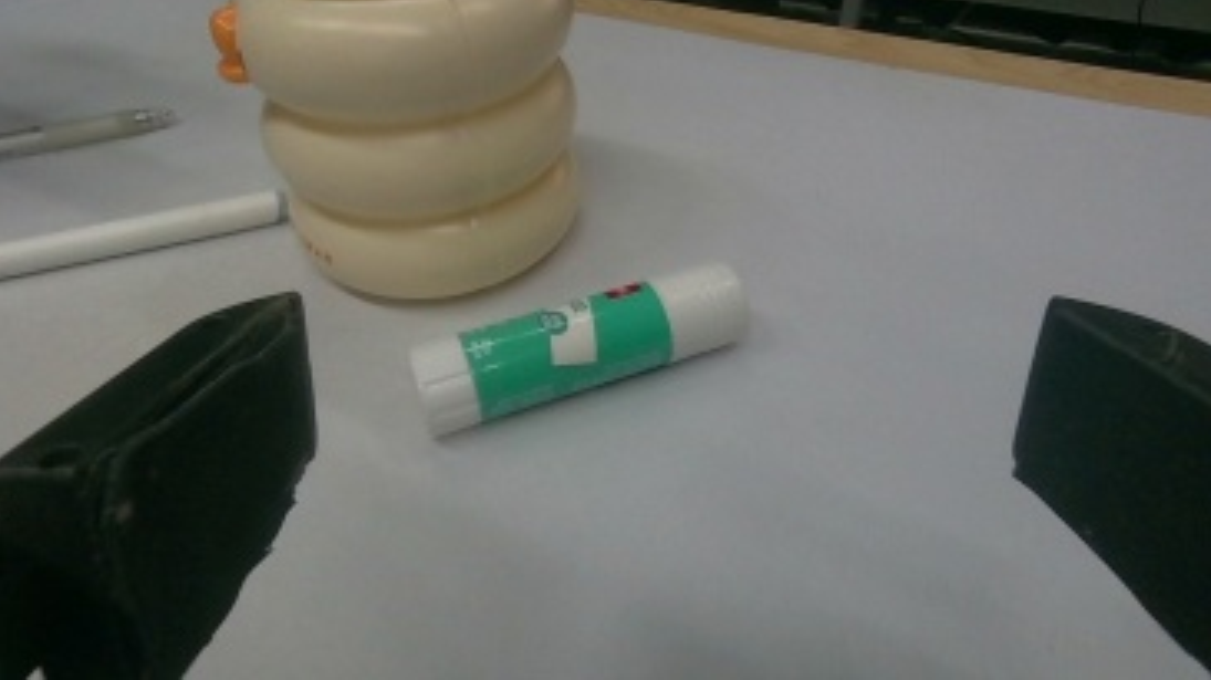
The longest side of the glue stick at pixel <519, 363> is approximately 9 centimeters.
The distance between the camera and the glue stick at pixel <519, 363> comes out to 19 centimeters.
